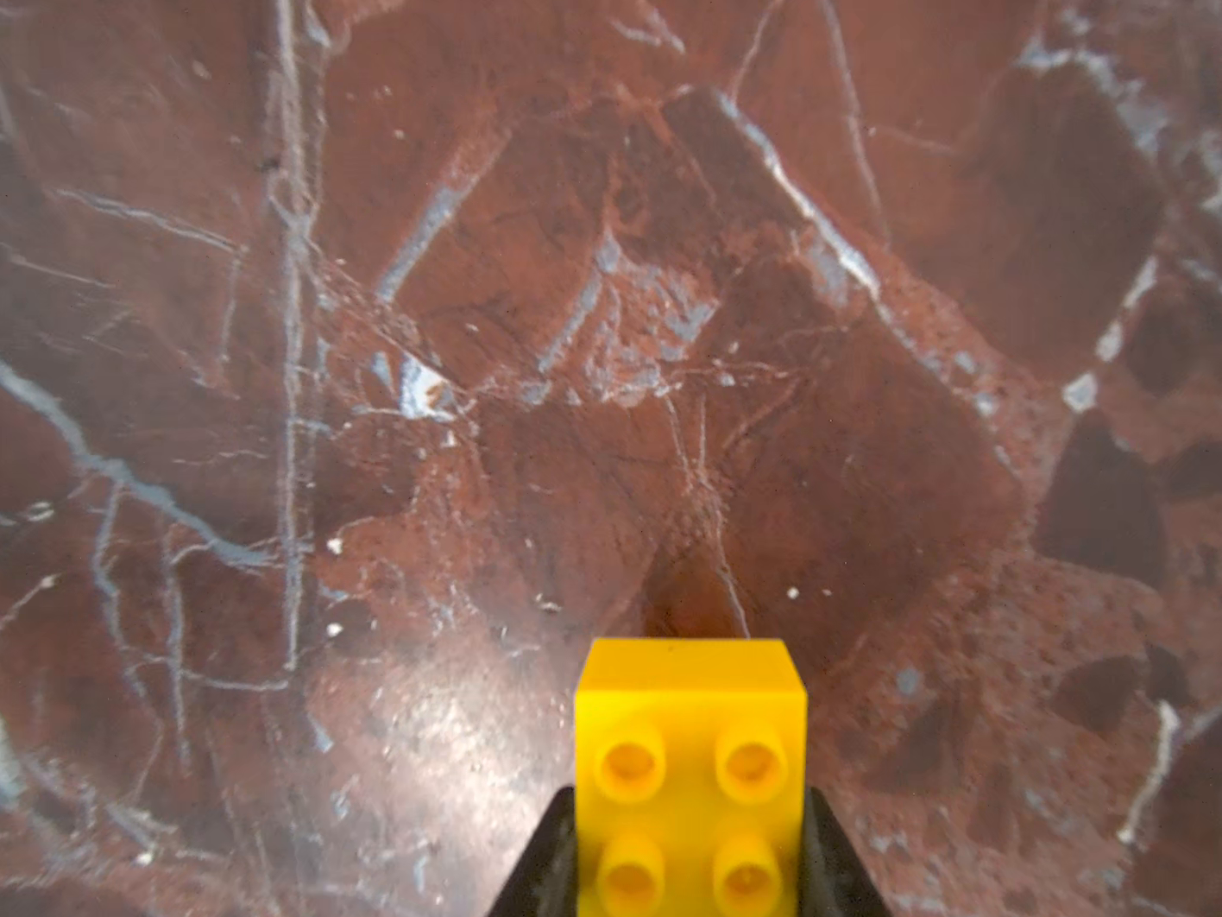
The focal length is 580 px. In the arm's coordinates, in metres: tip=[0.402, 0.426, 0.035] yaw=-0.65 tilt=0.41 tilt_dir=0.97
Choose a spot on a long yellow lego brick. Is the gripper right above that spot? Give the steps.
Long yellow lego brick: at (690, 764)
Spot straight below the gripper: (687, 812)
Error right in the image ≈ 0.001 m
Error up in the image ≈ 0.016 m
Image right, in the arm's axes = (cos(yaw), sin(yaw)) = (cos(-0.65), sin(-0.65)) = (0.796, -0.605)
Image up, in the arm's axes = (-sin(yaw), cos(yaw)) = (0.605, 0.796)
Move = error right × image right + error up × image up = 0.001 × (0.796, -0.605) + 0.016 × (0.605, 0.796) = (0.010, 0.012) m
Target = tip + move = (0.402, 0.426) + (0.010, 0.012) = (0.412, 0.438) m
Distance to move = √(0.010² + 0.012²) = 0.016 m
Lined up (within 0.02 m)? 0.016 < 0.02, so yes
